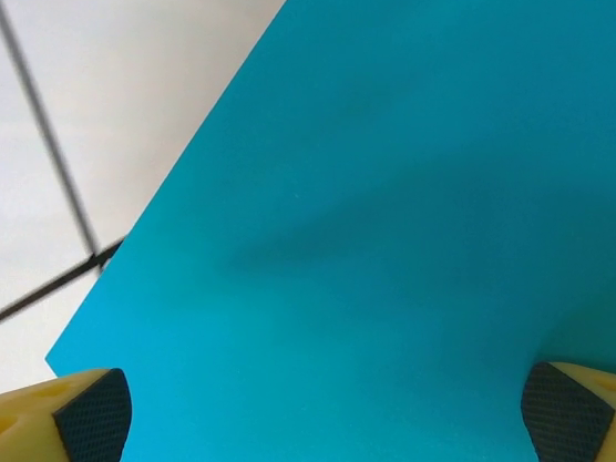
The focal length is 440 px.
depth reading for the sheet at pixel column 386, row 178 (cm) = 9.8
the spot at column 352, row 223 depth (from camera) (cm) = 10.2
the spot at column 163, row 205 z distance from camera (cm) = 12.4
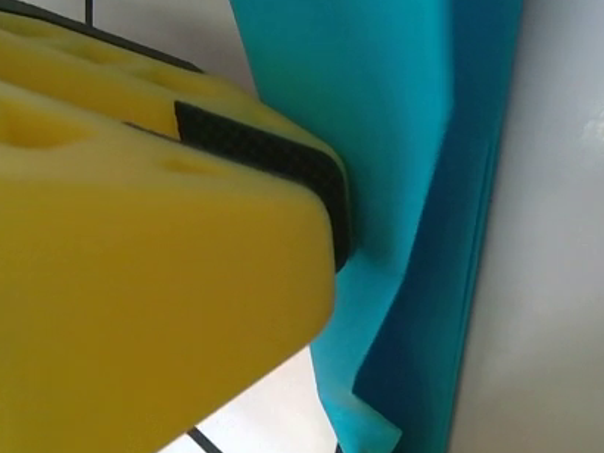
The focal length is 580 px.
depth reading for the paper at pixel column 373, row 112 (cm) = 6.9
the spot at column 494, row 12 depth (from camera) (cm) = 6.2
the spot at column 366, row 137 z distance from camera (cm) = 7.1
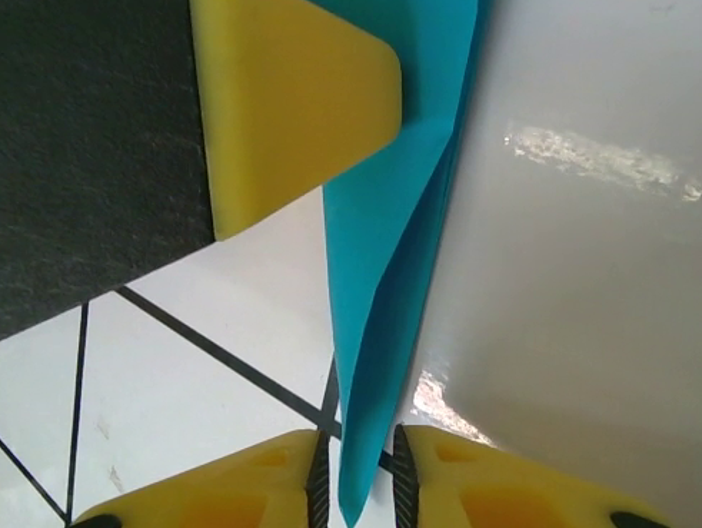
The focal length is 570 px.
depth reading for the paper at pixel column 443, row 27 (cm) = 9.4
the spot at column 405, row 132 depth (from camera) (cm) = 10.2
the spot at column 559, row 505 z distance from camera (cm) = 6.6
